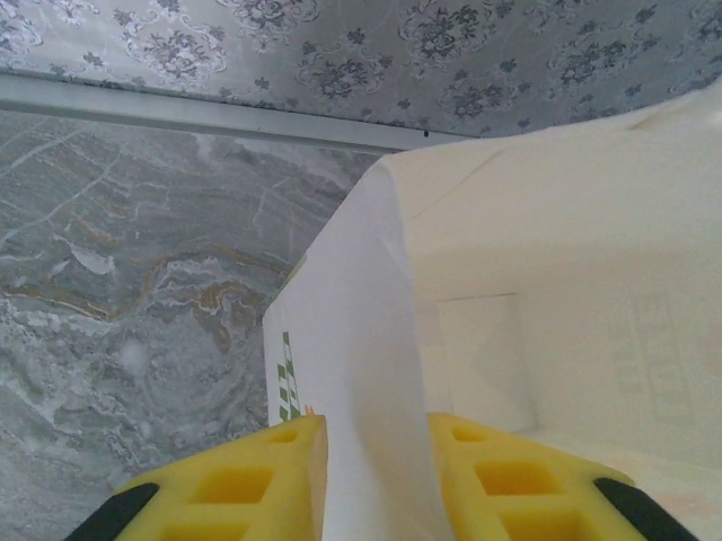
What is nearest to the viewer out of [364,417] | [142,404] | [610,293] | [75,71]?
[364,417]

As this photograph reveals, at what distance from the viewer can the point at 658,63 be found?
12.71 inches

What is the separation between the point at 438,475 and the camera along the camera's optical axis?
73 millimetres

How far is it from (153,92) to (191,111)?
0.110 ft

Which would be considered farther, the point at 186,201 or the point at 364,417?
the point at 186,201

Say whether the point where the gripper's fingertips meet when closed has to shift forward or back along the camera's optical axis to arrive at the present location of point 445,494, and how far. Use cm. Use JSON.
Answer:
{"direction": "back", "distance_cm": 2.4}

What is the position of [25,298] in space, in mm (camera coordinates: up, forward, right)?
(-17, 277, -216)

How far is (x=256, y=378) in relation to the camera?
30.5 cm

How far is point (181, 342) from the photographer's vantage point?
0.974 ft

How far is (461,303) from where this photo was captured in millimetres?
292

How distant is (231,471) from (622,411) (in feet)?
0.746

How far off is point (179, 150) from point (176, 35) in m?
0.077

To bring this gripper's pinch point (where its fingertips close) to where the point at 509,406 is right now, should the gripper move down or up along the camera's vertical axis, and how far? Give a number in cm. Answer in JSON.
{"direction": "down", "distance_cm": 5.4}

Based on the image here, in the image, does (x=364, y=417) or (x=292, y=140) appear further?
(x=292, y=140)

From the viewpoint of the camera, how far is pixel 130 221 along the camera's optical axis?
0.304 metres

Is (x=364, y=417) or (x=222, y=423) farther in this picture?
(x=222, y=423)

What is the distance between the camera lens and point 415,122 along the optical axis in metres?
0.391

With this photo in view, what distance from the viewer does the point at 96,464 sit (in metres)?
0.269

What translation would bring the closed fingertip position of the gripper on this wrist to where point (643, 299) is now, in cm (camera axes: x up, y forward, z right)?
(2.1, 12.2, 13.5)

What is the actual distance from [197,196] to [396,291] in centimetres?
28.0

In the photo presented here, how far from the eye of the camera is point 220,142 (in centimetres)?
33.4

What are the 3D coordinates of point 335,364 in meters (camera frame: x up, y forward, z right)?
(-0.023, 0.112, -0.008)

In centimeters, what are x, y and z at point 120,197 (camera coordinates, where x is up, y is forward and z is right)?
(5.1, 30.6, -17.1)

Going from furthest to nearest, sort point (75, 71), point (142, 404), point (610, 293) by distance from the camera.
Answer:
point (75, 71) → point (142, 404) → point (610, 293)

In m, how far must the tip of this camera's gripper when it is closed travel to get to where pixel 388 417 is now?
0.012

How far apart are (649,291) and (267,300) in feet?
0.766
